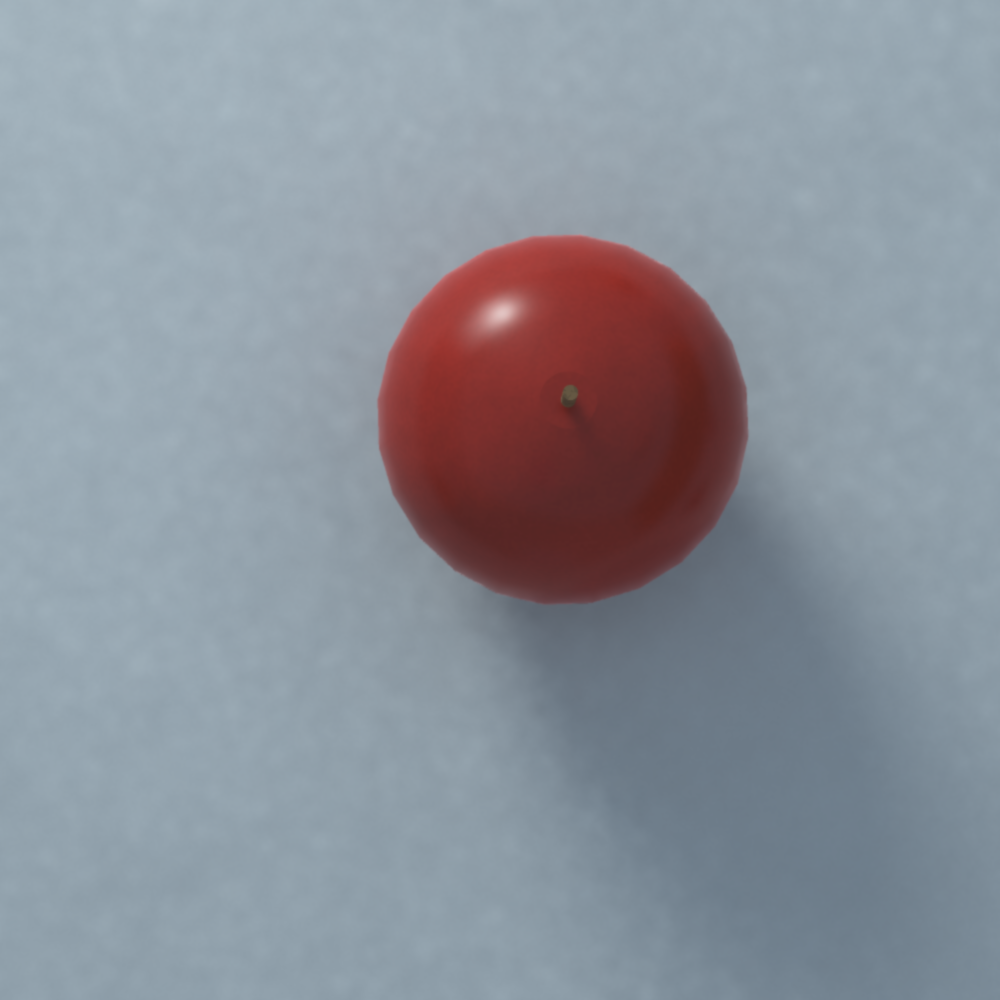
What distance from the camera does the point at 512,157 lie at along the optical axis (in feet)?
1.360

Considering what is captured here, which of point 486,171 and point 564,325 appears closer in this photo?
point 564,325

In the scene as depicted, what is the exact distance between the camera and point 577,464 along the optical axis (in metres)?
0.349

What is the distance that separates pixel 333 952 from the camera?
403mm

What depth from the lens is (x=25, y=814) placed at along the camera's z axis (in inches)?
15.94

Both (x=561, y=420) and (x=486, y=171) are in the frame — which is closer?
(x=561, y=420)

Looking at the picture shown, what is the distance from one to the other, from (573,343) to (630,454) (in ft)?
0.069

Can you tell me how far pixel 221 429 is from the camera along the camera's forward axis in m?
0.410

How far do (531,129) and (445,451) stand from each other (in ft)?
0.299

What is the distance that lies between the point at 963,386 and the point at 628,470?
3.74 inches

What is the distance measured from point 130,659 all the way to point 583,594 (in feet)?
0.318

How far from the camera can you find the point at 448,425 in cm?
35.3

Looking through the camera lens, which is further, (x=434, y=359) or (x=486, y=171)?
(x=486, y=171)

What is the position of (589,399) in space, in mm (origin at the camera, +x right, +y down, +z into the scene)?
(15, -17, 348)

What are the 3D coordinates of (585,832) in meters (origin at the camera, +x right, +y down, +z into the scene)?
(0.017, 0.065, 0.405)

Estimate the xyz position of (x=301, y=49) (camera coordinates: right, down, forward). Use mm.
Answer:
(-40, -90, 416)

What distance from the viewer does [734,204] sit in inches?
16.30

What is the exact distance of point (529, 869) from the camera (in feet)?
1.327

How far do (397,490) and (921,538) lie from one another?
0.359 ft

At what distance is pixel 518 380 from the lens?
349 millimetres

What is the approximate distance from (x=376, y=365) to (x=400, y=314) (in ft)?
0.037
